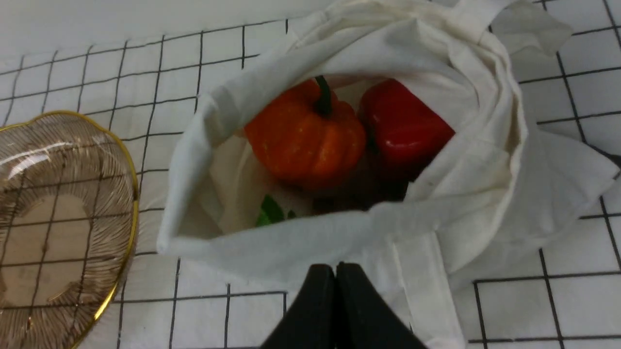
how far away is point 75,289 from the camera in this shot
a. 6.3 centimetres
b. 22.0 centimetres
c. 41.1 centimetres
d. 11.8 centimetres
c. 41.1 centimetres
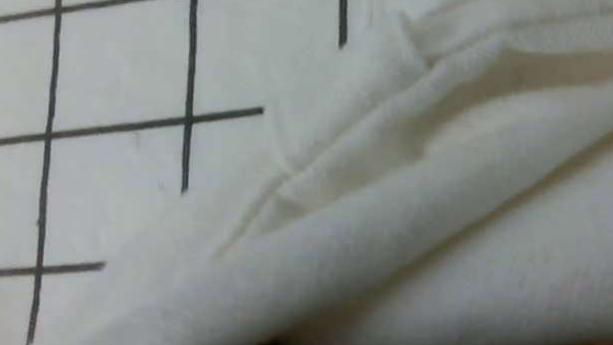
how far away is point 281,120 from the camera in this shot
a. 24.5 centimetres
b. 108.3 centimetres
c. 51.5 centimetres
a. 24.5 centimetres
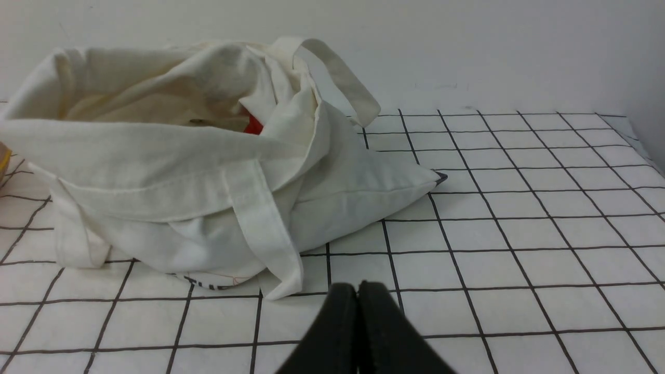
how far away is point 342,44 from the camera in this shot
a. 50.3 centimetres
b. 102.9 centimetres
a. 50.3 centimetres
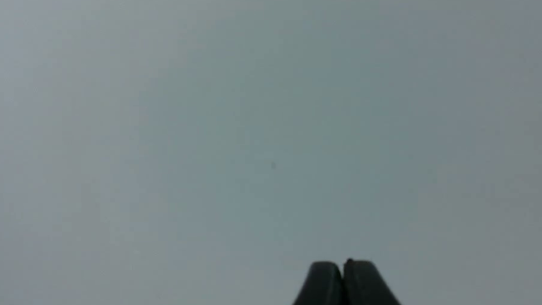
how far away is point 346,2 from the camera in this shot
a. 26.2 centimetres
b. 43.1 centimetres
b. 43.1 centimetres
